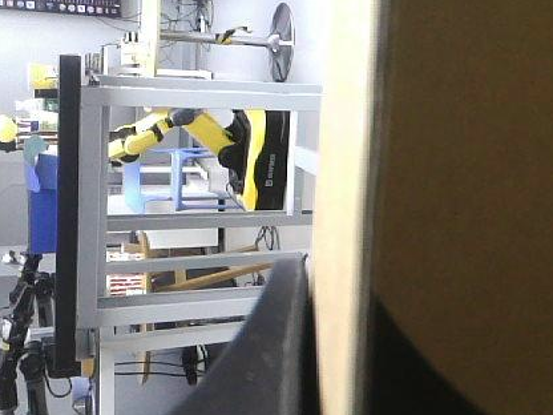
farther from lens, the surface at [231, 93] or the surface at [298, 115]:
The surface at [298, 115]
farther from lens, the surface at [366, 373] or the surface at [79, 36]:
The surface at [79, 36]
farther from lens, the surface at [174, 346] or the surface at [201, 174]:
The surface at [201, 174]
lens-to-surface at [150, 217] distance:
2.55 metres
